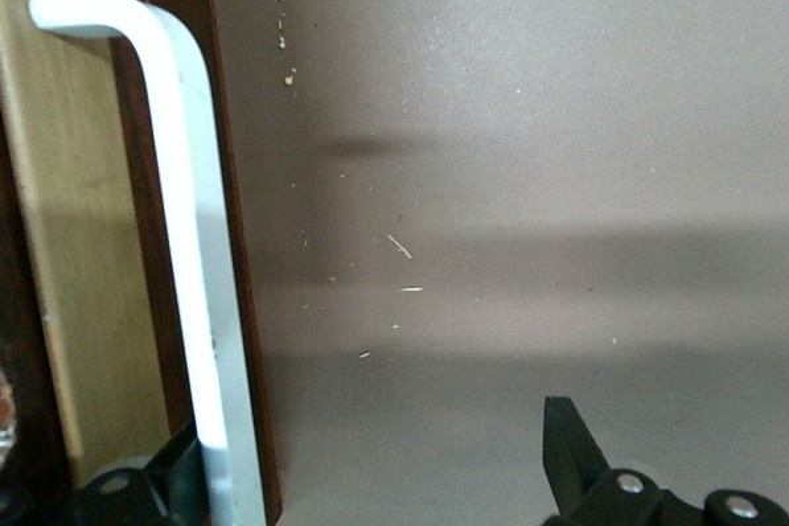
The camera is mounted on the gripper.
| gripper lateral delta to the handle seen at (185, 224) | 4.5 cm left |
| Camera frame vertical offset sign from the tool axis for the handle seen at (185, 224) | Up |
